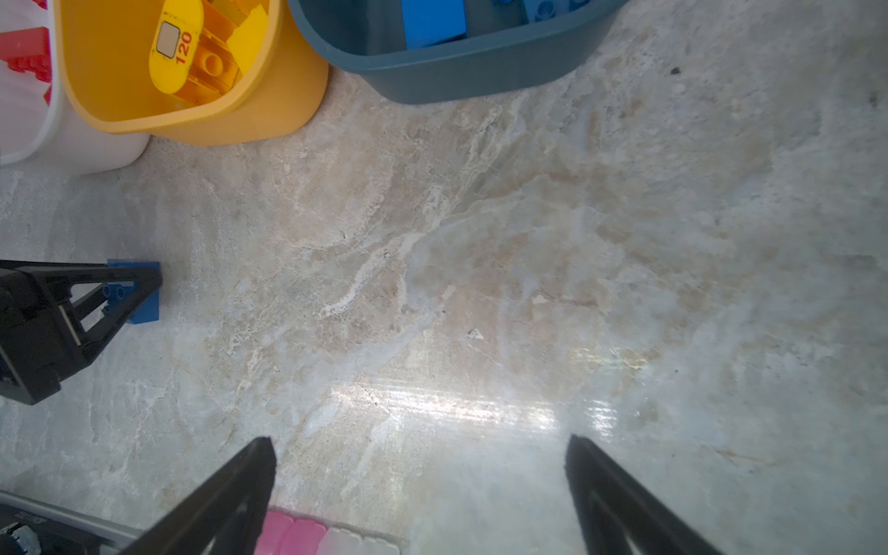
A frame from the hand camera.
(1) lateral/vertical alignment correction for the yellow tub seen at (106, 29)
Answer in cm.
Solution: left: 20.7 centimeters, up: 13.3 centimeters
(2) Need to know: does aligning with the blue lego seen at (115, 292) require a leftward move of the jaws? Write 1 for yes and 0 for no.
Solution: 1
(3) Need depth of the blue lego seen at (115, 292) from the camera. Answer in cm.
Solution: 25.6 centimeters
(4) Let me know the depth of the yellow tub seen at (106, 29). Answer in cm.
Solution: 20.8 centimeters
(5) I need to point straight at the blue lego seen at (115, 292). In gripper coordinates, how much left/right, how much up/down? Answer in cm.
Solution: left: 24.9 centimeters, down: 3.8 centimeters
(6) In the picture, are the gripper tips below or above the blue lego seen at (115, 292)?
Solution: below
